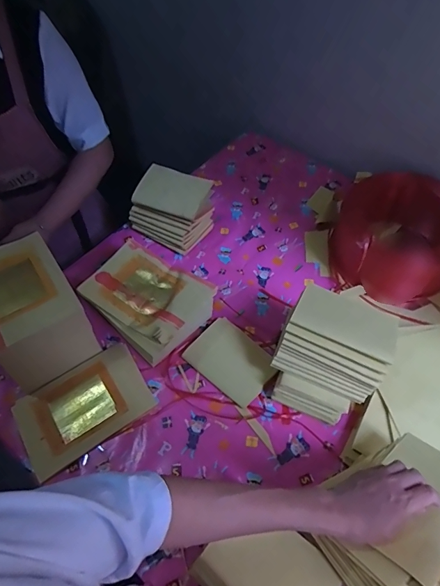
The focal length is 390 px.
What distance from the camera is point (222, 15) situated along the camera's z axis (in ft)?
4.227

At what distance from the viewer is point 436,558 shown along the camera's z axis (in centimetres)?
42.4

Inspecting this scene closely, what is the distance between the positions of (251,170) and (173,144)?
73.2 cm

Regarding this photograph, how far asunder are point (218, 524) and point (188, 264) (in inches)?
24.31

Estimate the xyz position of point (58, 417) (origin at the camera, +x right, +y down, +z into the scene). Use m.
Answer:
(-0.300, 0.231, 0.725)

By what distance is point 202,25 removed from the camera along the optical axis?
1.294 m

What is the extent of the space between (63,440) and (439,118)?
3.794 ft

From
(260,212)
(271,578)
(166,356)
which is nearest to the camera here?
(271,578)

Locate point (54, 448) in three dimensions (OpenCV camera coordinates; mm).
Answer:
(-296, 278, 698)

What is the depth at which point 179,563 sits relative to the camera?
0.602 meters

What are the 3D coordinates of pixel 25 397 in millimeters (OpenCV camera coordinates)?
(-377, 202, 756)

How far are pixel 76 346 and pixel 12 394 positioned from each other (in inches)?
6.35

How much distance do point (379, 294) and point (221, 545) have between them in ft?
1.841

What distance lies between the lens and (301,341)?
0.620 meters

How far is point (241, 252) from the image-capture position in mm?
921

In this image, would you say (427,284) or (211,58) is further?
(211,58)

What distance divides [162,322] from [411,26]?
0.919 m

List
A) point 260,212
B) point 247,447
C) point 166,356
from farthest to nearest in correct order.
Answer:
point 260,212
point 166,356
point 247,447

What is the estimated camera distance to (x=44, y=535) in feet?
0.886

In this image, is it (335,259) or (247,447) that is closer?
(247,447)

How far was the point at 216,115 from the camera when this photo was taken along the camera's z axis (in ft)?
5.419

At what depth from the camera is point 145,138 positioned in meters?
1.562

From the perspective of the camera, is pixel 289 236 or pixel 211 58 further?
pixel 211 58
